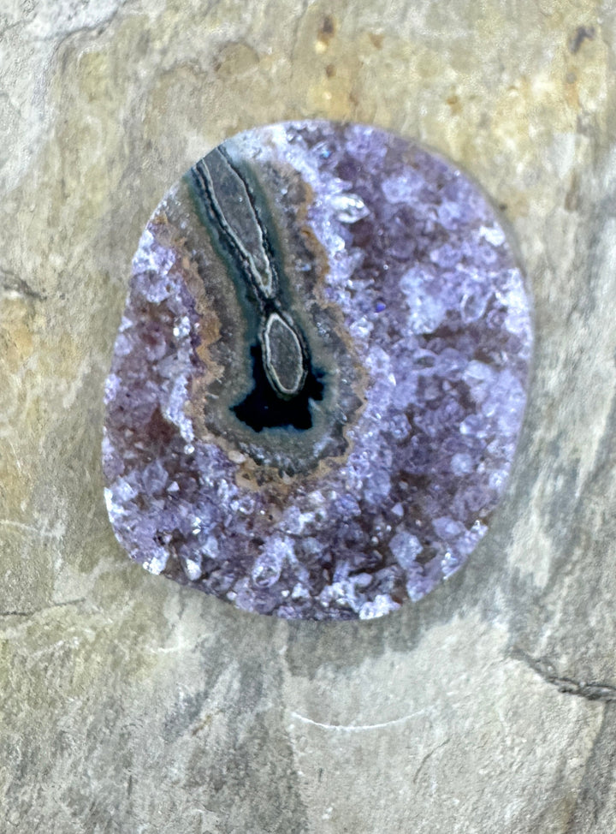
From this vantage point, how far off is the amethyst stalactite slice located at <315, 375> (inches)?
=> 3.2
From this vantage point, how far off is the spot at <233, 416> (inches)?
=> 3.2
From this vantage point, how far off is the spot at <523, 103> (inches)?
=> 3.1
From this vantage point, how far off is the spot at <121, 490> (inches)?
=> 3.3
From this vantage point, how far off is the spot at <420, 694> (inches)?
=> 3.2
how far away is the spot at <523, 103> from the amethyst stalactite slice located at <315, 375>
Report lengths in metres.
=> 0.024
